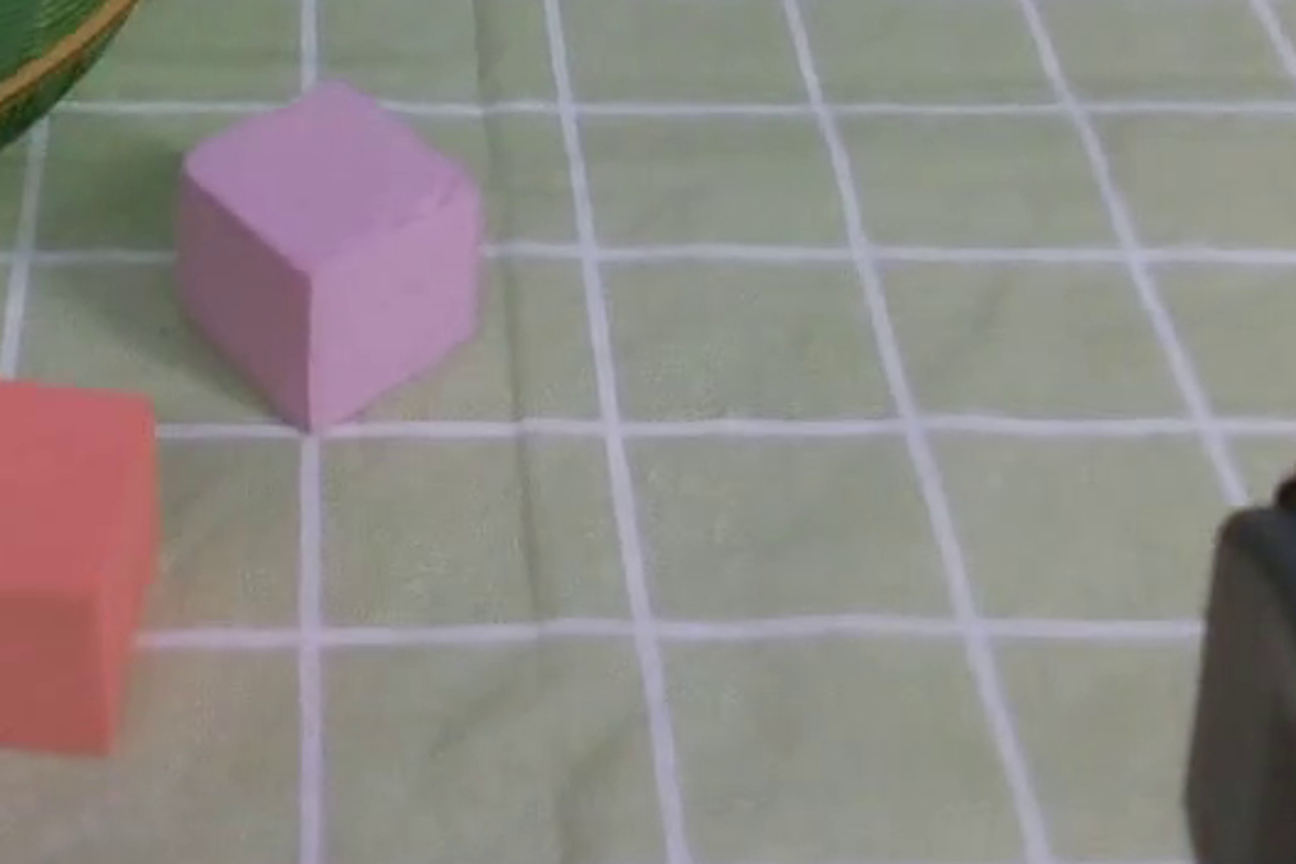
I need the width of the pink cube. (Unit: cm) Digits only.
5.1
